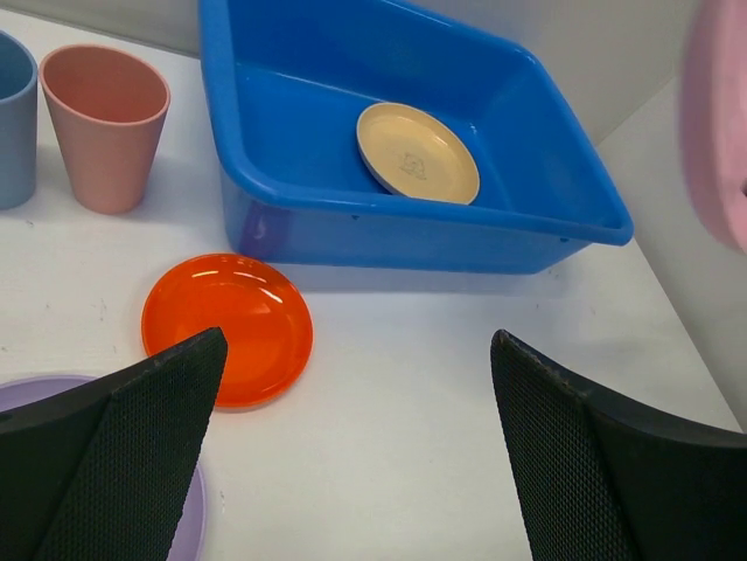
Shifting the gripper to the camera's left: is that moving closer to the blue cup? Yes.
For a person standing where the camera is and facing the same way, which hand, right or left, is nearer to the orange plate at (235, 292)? Left.
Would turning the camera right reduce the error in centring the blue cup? No.
